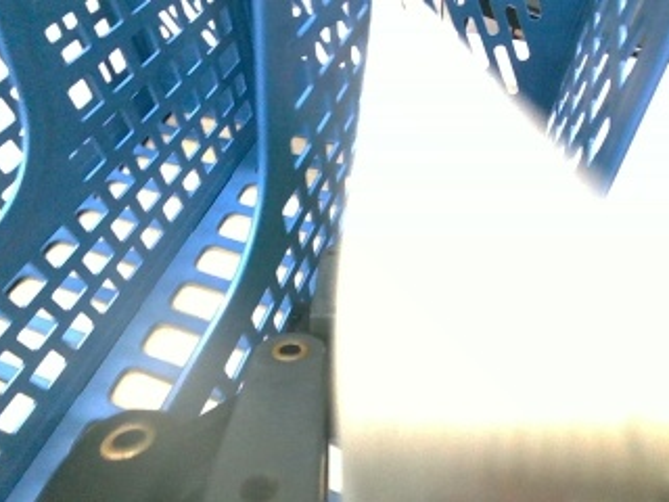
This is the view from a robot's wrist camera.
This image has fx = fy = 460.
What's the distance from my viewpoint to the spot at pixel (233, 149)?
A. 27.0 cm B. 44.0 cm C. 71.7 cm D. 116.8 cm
A.
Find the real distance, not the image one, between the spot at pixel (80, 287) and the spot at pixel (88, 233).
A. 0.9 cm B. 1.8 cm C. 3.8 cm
C.
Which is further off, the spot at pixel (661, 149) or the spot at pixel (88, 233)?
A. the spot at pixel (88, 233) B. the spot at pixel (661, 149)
B.
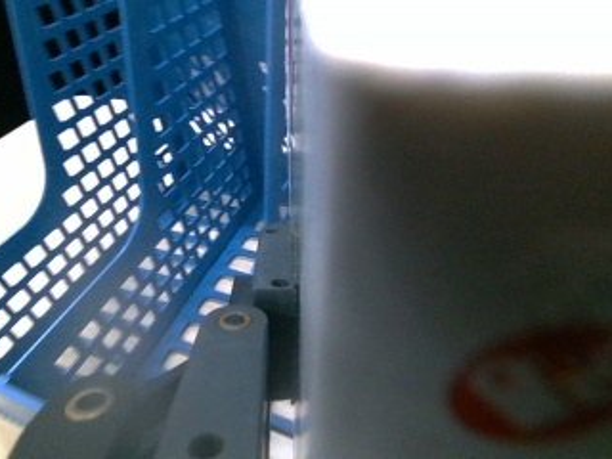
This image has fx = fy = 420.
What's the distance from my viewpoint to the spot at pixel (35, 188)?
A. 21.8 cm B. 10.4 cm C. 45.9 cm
C.
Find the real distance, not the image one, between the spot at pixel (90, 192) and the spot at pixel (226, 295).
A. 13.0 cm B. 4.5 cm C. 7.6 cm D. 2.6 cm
A.
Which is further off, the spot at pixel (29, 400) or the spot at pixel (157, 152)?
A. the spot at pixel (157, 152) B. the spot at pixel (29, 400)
A.
